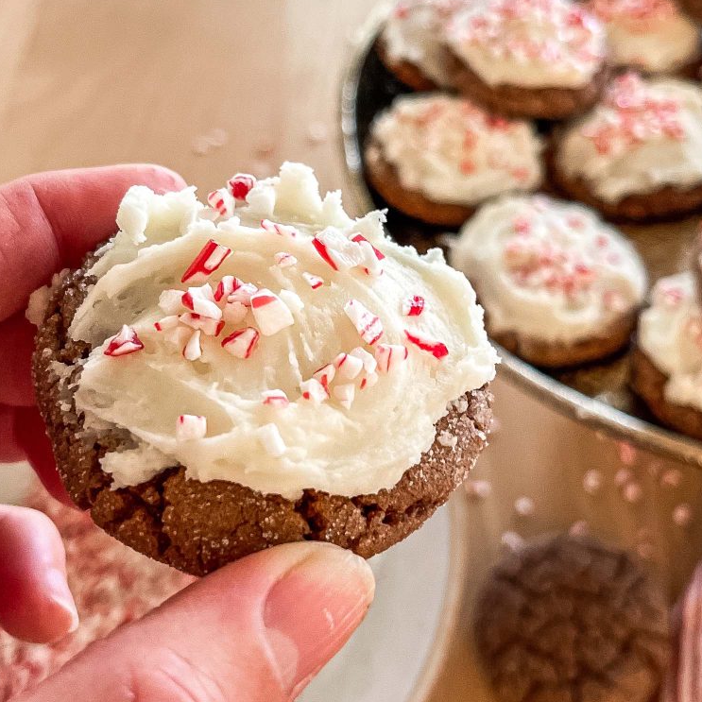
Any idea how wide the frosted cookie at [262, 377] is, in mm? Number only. 58
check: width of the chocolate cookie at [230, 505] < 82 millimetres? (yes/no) Yes.
